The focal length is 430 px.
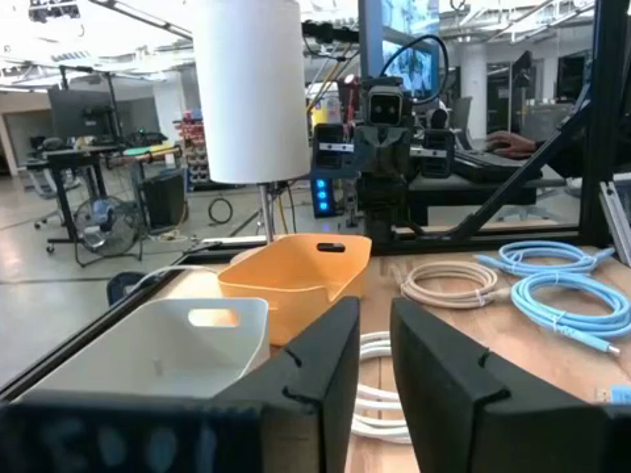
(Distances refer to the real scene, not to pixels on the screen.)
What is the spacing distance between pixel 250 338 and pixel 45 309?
2.688m

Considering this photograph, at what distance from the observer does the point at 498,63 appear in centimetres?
361.4

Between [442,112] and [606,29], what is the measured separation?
24.1cm

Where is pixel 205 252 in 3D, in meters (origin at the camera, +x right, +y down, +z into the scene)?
(-0.174, 0.026, 0.680)

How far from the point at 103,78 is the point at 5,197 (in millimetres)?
1943

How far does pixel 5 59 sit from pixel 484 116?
4.757 metres

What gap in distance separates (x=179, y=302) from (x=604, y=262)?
48.5cm

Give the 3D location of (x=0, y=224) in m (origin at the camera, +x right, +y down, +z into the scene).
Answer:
(-3.241, -0.128, 4.402)

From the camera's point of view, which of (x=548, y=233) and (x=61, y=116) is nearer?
(x=548, y=233)

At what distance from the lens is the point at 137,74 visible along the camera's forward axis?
4.500 meters

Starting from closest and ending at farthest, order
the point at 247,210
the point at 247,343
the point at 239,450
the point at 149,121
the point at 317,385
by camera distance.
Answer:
1. the point at 239,450
2. the point at 317,385
3. the point at 247,343
4. the point at 247,210
5. the point at 149,121

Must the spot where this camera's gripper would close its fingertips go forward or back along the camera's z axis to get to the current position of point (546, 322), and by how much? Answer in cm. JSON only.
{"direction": "forward", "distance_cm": 28.1}

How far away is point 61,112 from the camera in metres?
3.872

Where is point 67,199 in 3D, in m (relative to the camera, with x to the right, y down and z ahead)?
(-2.101, -0.317, 3.630)

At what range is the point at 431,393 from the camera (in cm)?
7.5

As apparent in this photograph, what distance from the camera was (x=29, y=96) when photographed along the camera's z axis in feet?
15.179

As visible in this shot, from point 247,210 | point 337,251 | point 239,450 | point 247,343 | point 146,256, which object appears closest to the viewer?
point 239,450

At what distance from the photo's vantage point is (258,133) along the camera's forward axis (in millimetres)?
603

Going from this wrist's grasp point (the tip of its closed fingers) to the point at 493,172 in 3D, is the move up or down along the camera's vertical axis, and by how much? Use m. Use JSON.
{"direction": "up", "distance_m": 0.132}

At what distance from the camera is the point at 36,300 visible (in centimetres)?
269.8

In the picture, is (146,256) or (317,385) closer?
(317,385)

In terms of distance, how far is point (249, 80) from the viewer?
1.900 feet

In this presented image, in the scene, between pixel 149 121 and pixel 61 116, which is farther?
pixel 149 121

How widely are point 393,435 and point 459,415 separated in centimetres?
25.9

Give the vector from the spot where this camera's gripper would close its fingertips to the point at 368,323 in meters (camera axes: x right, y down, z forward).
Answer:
(0.042, 0.069, 0.324)

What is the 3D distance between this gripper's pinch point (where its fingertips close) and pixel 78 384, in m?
0.284

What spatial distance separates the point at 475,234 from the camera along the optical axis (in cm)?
63.9
